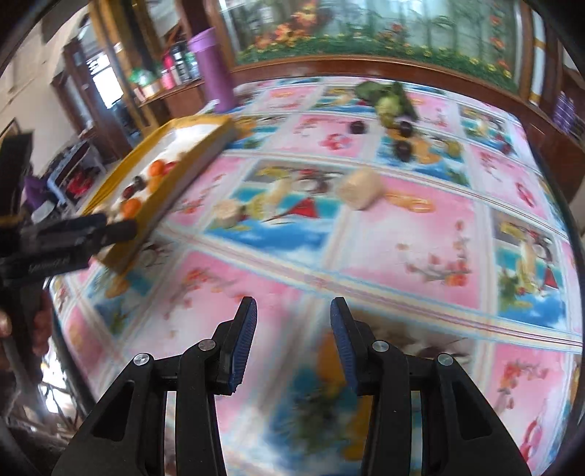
point [195, 137] distance from lens:
14.7in
point [413, 140] distance from lens:
10.3in
point [481, 253] distance from lens:
5.9in
point [340, 281] distance from lens:
6.6in
point [269, 61] distance from lens:
39.9in
point [286, 370] distance from lens:
5.3in
spatial distance point [286, 370] to point [195, 137]:
16.5in
depth reading for point [138, 345]:
6.2in
